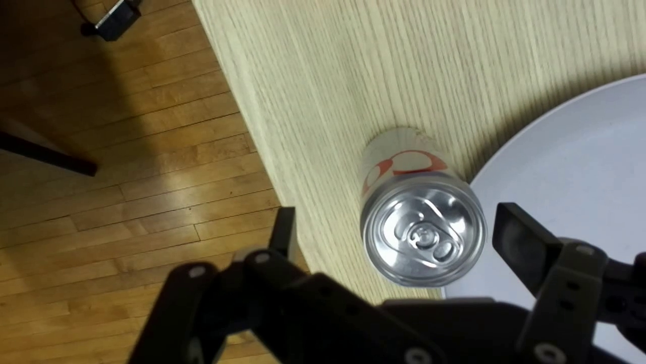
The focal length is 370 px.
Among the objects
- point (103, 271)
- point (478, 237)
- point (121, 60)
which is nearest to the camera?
point (478, 237)

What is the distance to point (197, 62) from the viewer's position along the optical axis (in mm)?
1009

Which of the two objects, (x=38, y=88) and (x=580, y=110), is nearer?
(x=580, y=110)

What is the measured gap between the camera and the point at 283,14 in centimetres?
22.7

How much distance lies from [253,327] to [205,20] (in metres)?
0.197

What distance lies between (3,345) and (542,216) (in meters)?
1.957

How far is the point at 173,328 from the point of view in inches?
3.41

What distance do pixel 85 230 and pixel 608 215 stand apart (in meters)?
1.408

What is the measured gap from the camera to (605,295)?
11.0 centimetres

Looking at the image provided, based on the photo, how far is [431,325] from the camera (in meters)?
0.089

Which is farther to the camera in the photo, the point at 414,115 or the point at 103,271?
the point at 103,271

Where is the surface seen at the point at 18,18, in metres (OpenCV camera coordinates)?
(-0.844, -0.448, 1.017)

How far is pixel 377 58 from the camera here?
0.756ft

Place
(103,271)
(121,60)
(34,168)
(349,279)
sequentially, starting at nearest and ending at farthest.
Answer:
(349,279) → (121,60) → (34,168) → (103,271)

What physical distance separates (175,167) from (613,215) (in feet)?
3.581

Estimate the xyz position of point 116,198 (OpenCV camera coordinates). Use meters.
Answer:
(-0.669, 0.051, 1.183)

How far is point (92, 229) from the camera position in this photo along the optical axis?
4.047 feet

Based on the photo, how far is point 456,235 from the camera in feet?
0.520

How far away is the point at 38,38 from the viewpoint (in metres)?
1.029

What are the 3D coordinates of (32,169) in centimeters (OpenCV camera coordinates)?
(-93.8, -4.1, 118.5)

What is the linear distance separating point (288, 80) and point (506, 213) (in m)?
0.154

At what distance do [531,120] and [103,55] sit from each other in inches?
44.64

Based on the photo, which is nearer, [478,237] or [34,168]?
[478,237]
